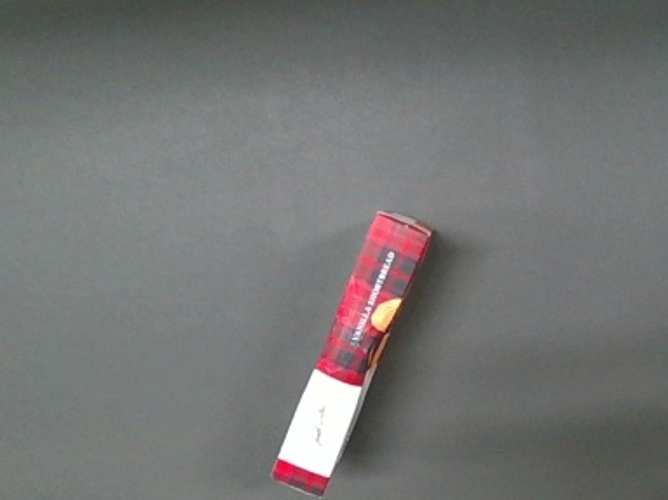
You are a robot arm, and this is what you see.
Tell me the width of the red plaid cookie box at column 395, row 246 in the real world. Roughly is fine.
4 cm
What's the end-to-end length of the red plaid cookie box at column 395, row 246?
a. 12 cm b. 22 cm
b
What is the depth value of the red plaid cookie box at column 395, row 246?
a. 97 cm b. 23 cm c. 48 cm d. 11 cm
c
